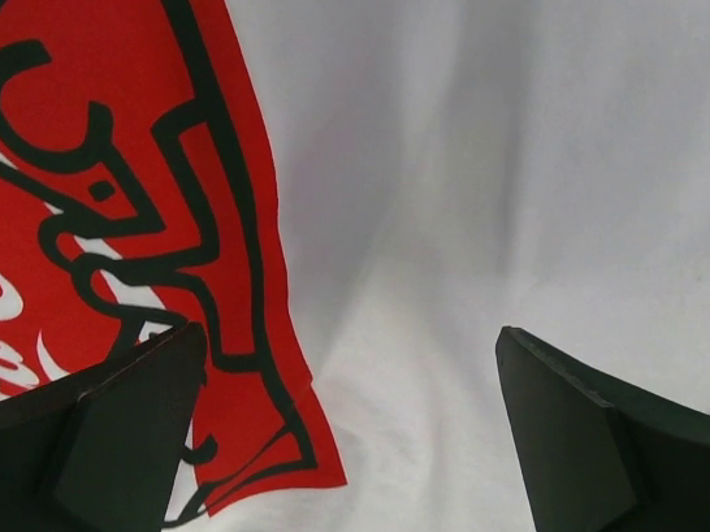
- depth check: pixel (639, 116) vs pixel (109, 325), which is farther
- pixel (109, 325)
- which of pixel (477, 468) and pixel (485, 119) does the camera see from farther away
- pixel (477, 468)
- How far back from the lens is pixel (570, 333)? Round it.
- 0.18 m
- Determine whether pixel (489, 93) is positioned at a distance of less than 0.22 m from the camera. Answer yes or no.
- yes
